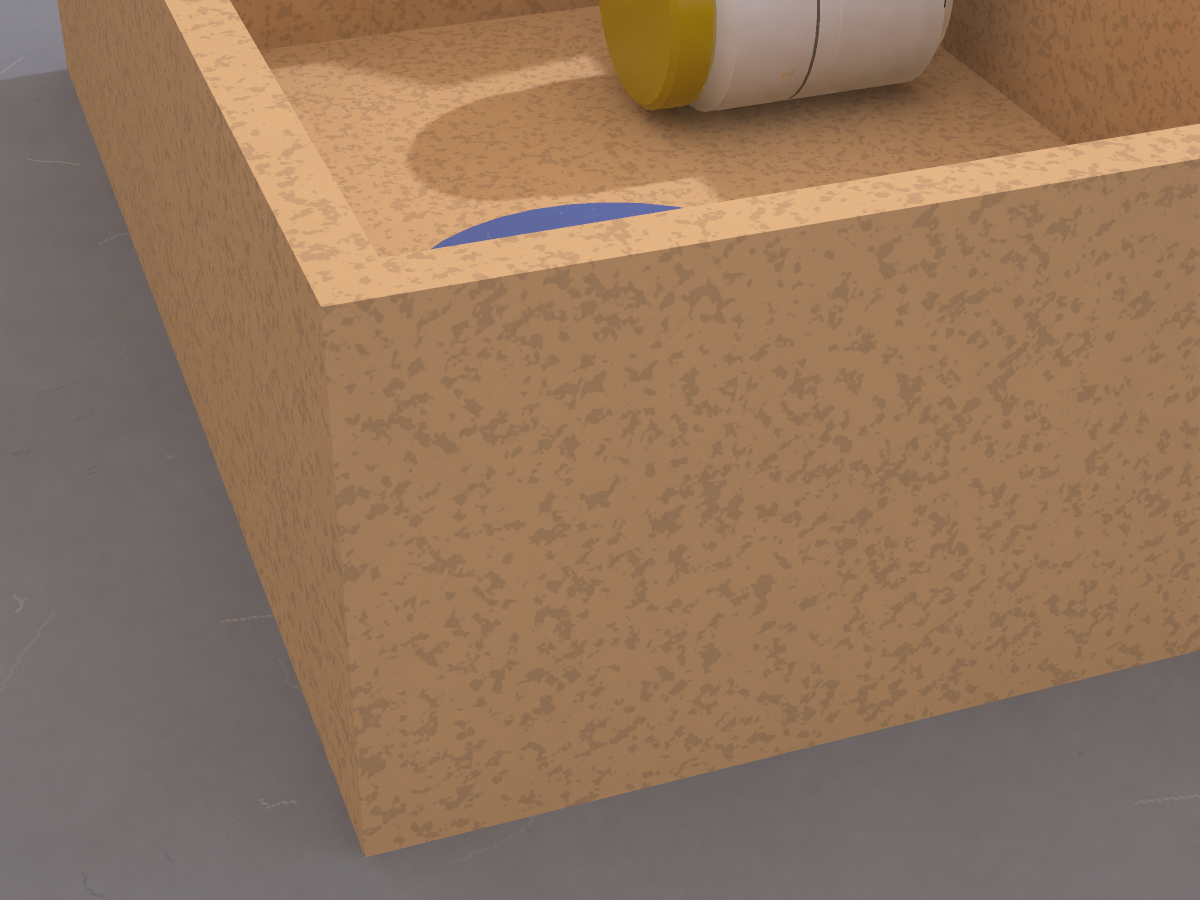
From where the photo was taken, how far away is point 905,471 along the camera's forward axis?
1.285 ft

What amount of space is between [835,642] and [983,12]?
1.129 feet

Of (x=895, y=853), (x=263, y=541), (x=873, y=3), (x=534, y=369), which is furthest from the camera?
(x=873, y=3)

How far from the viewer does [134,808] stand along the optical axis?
0.407 m

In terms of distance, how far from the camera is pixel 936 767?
418 millimetres

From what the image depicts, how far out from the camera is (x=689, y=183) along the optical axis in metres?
0.631

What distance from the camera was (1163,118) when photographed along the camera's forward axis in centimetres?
60.3

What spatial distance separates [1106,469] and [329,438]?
15.9cm

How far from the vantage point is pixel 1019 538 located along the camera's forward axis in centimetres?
41.2

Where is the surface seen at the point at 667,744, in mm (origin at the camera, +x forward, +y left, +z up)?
(408, -13, -58)

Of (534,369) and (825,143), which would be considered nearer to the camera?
(534,369)

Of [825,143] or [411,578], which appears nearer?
[411,578]

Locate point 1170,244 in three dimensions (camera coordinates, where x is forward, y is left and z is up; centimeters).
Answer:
(38.5, -10.6, 3.8)

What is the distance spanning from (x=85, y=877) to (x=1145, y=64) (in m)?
0.386

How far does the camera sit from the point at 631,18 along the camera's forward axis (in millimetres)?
658

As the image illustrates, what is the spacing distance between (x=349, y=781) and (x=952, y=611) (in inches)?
4.87

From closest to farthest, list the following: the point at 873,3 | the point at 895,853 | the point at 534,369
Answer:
the point at 534,369 < the point at 895,853 < the point at 873,3

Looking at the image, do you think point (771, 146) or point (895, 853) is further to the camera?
point (771, 146)

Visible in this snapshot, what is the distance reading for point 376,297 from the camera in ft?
1.091

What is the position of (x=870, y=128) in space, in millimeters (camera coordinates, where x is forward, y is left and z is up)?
(665, -86, 103)

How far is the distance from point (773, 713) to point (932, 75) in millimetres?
346

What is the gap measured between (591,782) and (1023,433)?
0.352 feet

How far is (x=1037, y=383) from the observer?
1.285 feet
